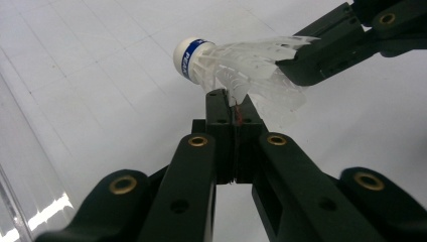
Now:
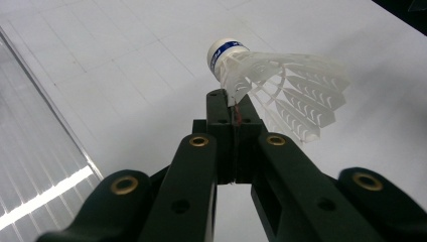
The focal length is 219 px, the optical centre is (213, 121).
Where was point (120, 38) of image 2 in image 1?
[106, 37]
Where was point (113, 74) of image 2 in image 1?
[96, 77]
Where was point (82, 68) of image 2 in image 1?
[61, 72]
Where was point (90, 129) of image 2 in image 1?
[65, 143]
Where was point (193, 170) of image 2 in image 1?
on the gripper
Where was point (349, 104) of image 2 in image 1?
[382, 100]
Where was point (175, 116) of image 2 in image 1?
[165, 124]
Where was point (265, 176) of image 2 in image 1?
on the gripper
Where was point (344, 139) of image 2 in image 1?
[377, 145]
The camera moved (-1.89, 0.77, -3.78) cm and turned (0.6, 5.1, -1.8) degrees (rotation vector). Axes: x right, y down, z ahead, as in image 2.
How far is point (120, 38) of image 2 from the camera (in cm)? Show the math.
Match in image 1: (106, 37)
Lens distortion: small
With the camera's turn undone = (106, 37) rotated by (-0.6, -5.1, 1.8) degrees = (84, 32)
Disparity in x = 84 − 120 = -36 px
Pixels from centre = 84 − 213 = -129 px
Depth = (focal length × move right − pixels from centre × move ahead) / disparity = (219 × (-1.89) − (-129) × (-3.78)) / (-36) = (-413.91 − 487.62) / (-36) = -901.53 / (-36) = 25.0 cm
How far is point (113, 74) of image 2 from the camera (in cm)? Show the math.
Match in image 1: (96, 77)
Lens distortion: small
With the camera's turn undone = (96, 77) rotated by (-0.6, -5.1, 1.8) degrees = (71, 73)
Disparity in x = 71 − 113 = -42 px
Pixels from centre = 71 − 213 = -142 px
Depth = (focal length × move right − pixels from centre × move ahead) / disparity = (219 × (-1.89) − (-142) × (-3.78)) / (-42) = (-413.91 − 536.76) / (-42) = -950.67 / (-42) = 22.6 cm
